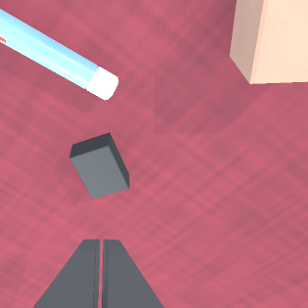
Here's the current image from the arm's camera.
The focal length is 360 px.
[request] whats closer to the camera the surface at (207, 76) or the cube at (298, 23)
Answer in JSON.
[reply] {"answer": "cube at (298, 23)"}
[request] I want the depth gap: how far behind the block at (100, 165) is the surface at (215, 287) (cm)? Answer in JSON.
[reply] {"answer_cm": 7.0}
[request] Quick sanity check: the surface at (52, 195) more than 9 cm out from the camera? Answer in JSON.
[reply] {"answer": true}
[request] How far back from the lens is the surface at (156, 166) (cm)? Answer in JSON.
[reply] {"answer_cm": 17.5}
[request] how far away is the cube at (298, 23) from the surface at (215, 287)
Answer in cm. Answer in JSON.
[reply] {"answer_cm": 16.7}
[request] Between the block at (100, 165) and the surface at (207, 76), how far is it (cm)? Answer in JSON.
[reply] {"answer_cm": 5.9}
